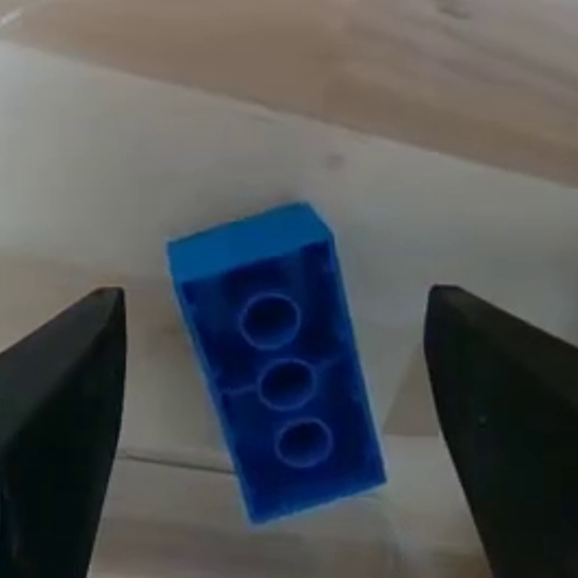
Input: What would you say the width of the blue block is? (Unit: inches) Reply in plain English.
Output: The physical width of the blue block comes out to 1.3 in.
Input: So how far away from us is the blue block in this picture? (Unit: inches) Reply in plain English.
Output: The estimated depth of the blue block from the camera is 5.4 in.
